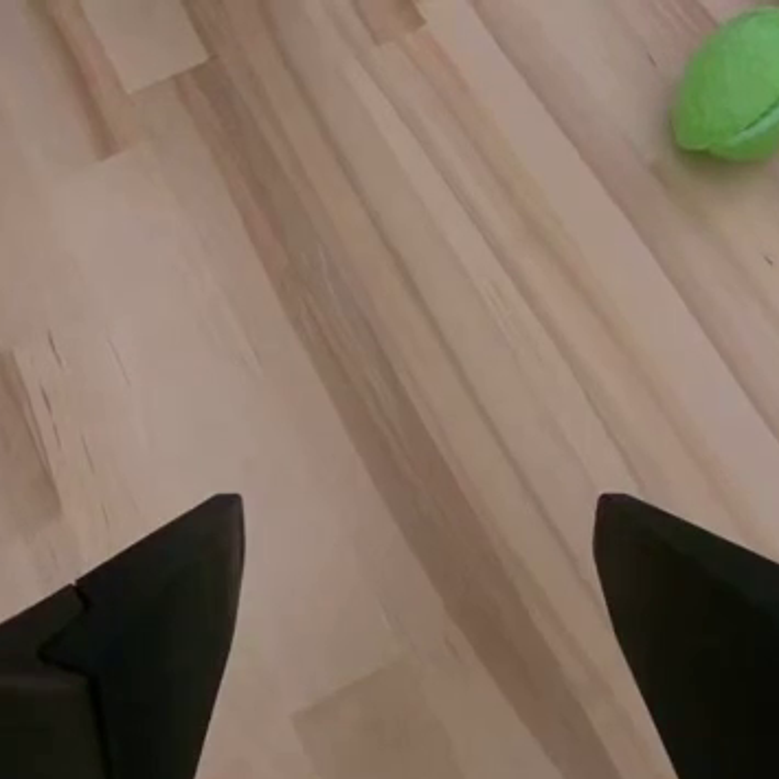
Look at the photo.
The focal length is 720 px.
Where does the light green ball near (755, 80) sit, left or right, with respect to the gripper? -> right
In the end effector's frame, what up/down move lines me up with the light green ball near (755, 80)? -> 7.6 cm up
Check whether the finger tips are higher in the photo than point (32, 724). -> yes
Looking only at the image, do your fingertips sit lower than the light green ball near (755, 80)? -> yes
